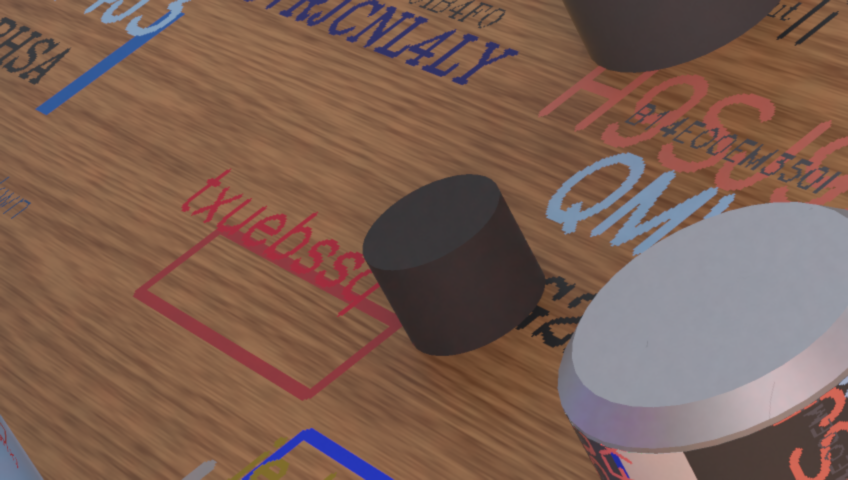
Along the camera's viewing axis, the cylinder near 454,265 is 27.3 inches out.
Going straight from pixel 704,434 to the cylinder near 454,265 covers 11.4 inches.
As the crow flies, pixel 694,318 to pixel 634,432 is 0.8 inches.
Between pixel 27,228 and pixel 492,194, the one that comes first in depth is pixel 492,194.
